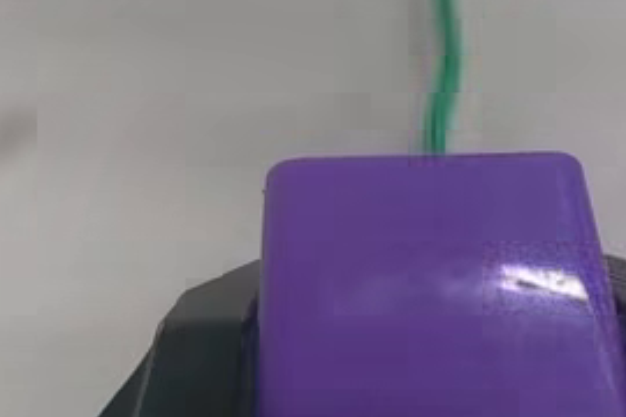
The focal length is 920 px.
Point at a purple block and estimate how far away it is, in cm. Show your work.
Location: (443, 371)
Edge pixels: (259, 372), (623, 363)
Span in pixels = √((623 - 259)² + (372 - 363)²) = 364 px
Physical span ≈ 2.8 cm
Distance from the camera = focal length · physical span / span in pixels = 920 · 2.8 / 364 = 7.1 cm
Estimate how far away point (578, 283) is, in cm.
7.3
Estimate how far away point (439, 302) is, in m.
0.07
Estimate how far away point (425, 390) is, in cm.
6.9
